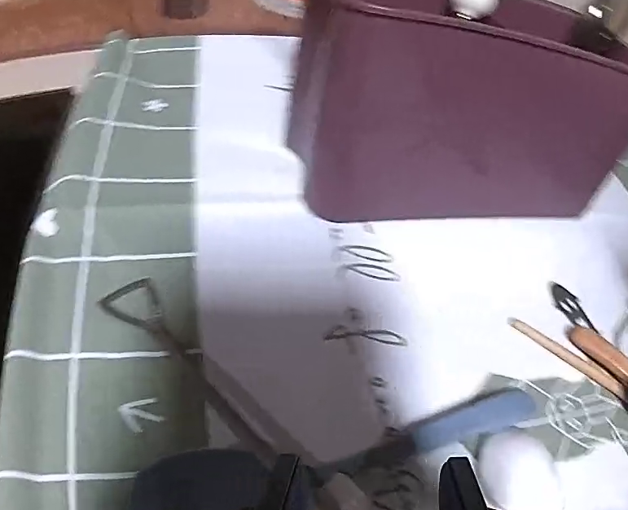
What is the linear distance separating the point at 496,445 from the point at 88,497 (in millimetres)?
149

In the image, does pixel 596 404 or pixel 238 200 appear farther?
pixel 238 200

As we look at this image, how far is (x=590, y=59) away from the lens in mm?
188

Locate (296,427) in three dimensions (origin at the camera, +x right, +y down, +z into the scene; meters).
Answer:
(-0.007, 0.060, 0.169)

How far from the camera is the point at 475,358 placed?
20.0 centimetres

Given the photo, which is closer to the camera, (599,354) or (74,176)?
(599,354)

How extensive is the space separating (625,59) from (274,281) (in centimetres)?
23.4

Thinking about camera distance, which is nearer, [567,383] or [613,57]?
[567,383]

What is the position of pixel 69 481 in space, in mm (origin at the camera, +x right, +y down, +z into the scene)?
(-83, 70, 138)

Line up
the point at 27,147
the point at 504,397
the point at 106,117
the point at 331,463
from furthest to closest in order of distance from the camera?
the point at 106,117 > the point at 27,147 > the point at 504,397 > the point at 331,463

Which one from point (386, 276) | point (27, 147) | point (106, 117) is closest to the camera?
point (386, 276)

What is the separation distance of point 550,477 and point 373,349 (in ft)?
0.289

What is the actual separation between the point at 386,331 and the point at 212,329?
70 mm

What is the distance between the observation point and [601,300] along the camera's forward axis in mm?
238

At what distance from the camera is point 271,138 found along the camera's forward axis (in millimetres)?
278

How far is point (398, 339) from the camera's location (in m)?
0.201

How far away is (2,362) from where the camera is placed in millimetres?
160

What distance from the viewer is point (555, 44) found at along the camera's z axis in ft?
0.595

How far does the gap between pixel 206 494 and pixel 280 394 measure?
4.9cm

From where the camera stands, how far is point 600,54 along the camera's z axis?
0.251 m

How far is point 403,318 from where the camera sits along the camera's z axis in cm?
20.9

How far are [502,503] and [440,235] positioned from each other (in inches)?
5.33

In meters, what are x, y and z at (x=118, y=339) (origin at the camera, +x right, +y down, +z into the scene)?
(-0.075, 0.030, 0.180)
